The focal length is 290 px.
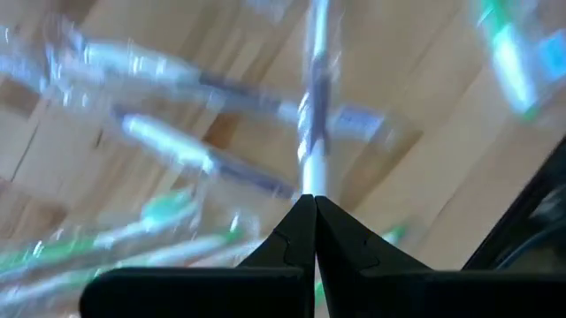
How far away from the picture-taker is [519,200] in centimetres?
23.2

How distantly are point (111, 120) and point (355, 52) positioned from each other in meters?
0.156

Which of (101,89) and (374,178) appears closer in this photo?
(101,89)

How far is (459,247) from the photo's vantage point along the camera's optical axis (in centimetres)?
23.0

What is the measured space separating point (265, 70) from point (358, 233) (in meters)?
0.133

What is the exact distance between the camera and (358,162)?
20.0 centimetres

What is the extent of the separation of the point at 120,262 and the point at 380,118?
197mm

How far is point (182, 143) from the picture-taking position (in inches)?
6.95

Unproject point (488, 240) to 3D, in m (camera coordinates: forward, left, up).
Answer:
(0.234, -0.168, -0.065)

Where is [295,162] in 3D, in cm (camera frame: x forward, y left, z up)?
(19.2, -0.7, 0.0)

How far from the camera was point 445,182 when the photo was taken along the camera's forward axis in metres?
0.216

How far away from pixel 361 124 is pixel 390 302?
0.163 meters

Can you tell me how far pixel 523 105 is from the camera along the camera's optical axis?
215 millimetres

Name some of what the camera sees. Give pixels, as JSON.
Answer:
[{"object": "clear-wrapped white toothbrush", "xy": [314, 132]}]

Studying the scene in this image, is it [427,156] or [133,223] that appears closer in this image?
[133,223]

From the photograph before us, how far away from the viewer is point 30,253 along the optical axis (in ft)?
0.568

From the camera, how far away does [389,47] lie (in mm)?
188
